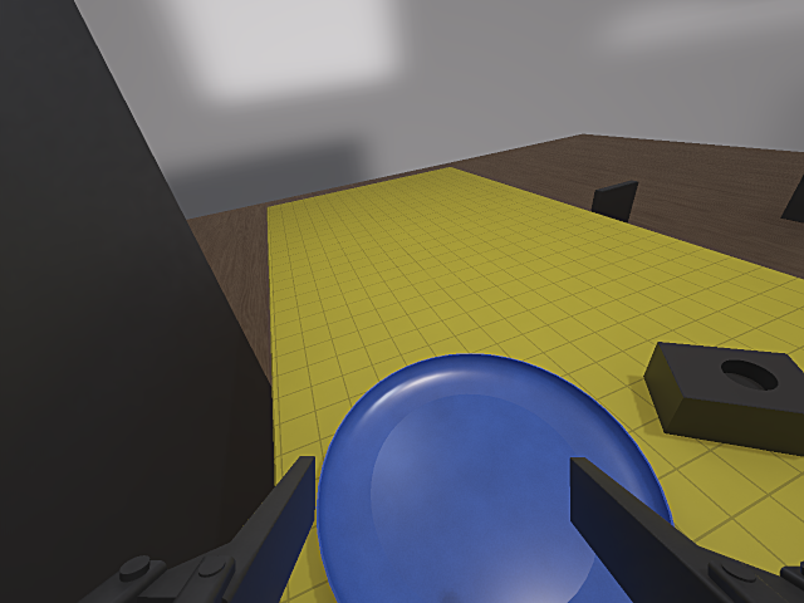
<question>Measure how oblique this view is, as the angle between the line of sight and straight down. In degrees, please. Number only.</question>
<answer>57</answer>
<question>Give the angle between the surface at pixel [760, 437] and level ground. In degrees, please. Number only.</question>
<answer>90</answer>
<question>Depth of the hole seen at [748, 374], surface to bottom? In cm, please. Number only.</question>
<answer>1.3</answer>
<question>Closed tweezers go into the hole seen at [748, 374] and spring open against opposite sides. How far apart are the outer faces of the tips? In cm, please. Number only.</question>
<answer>2.7</answer>
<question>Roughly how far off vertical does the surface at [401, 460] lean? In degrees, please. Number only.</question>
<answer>90</answer>
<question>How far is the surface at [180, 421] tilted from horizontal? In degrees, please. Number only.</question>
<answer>90</answer>
